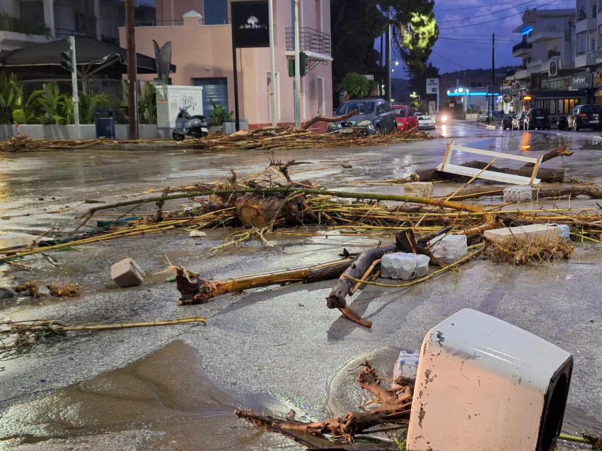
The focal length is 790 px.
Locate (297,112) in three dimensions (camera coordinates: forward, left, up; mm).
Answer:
(34661, 121, 4942)

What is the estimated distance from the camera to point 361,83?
2122 inches

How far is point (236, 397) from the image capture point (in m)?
3.75

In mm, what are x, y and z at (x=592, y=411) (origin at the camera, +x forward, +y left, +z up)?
(3386, -1279, -820)

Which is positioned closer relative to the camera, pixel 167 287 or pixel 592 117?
pixel 167 287

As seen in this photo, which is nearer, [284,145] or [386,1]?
[284,145]

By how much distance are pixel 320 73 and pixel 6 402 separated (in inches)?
1827

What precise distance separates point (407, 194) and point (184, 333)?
556cm

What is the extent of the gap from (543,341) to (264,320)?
8.25ft

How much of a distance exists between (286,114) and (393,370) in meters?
40.2

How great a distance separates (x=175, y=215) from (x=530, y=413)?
6.95 meters

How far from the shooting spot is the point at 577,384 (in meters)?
3.71

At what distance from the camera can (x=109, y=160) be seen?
2191 cm

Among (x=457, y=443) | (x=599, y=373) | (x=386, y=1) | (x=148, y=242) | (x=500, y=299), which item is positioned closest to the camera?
(x=457, y=443)

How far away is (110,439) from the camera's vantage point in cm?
332

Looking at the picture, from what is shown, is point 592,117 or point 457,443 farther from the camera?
point 592,117

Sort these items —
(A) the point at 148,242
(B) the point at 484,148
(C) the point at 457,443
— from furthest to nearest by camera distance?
(B) the point at 484,148 → (A) the point at 148,242 → (C) the point at 457,443

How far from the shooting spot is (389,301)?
5.41 metres

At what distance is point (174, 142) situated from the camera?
2683 cm

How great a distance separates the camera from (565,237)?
22.6 feet

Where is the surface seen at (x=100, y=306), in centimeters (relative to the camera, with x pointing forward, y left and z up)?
(554, 136, -55)

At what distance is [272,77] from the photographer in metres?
33.5

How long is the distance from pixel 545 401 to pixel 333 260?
427 cm
